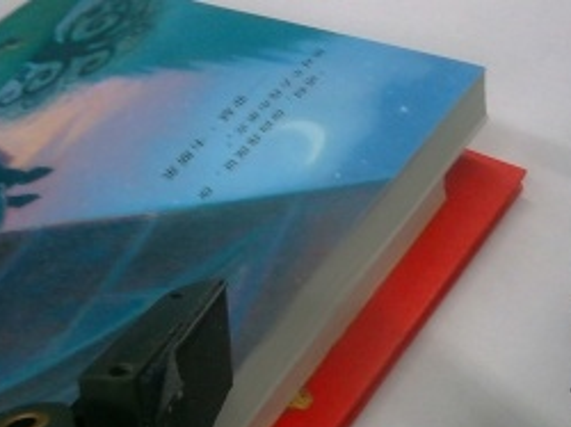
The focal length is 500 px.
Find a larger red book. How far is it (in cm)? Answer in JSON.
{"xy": [485, 181], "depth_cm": 17.0}
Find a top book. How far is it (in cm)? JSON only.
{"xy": [147, 144], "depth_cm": 16.4}
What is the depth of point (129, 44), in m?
0.201
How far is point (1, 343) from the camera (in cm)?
13.5
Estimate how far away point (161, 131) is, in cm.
16.6
